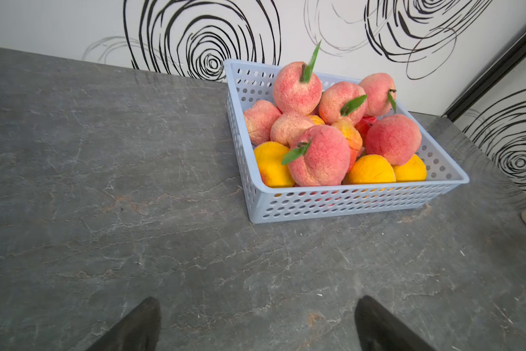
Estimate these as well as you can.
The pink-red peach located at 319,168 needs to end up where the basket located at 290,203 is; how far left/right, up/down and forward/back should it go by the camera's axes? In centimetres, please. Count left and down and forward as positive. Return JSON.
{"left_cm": 2.5, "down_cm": 3.6, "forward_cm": 3.0}
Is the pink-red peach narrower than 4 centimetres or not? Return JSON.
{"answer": false}
